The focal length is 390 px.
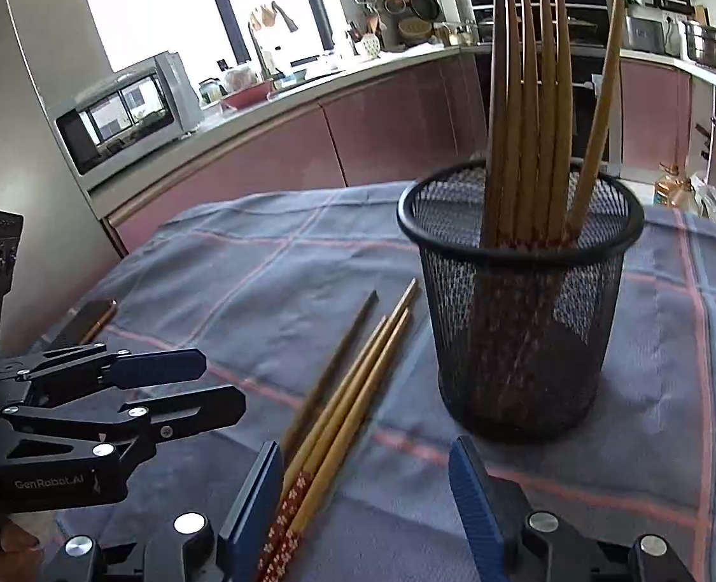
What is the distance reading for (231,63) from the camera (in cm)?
151.2

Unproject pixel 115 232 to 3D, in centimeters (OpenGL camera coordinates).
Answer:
(-46.2, 12.9, -64.4)

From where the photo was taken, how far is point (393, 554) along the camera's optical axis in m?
0.12

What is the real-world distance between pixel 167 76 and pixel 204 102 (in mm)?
599

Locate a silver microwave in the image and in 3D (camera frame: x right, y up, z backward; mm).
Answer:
[126, 110], at (-548, 459, -753)

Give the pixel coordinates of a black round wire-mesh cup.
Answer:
[521,307]

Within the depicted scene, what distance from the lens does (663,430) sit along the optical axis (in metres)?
0.12

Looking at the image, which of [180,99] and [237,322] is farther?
[180,99]

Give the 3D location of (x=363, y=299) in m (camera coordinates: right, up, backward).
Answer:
(0.004, -0.006, -0.259)

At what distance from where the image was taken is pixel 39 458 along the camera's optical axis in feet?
0.28

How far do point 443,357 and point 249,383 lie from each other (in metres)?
0.12

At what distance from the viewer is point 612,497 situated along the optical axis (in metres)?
0.11

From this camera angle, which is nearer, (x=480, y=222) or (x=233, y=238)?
(x=480, y=222)

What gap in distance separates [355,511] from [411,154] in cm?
164.1

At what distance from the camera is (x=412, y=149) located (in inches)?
63.80

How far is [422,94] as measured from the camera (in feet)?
5.43

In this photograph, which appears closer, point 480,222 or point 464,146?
point 480,222

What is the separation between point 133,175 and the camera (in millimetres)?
661

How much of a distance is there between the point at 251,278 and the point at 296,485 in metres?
0.20
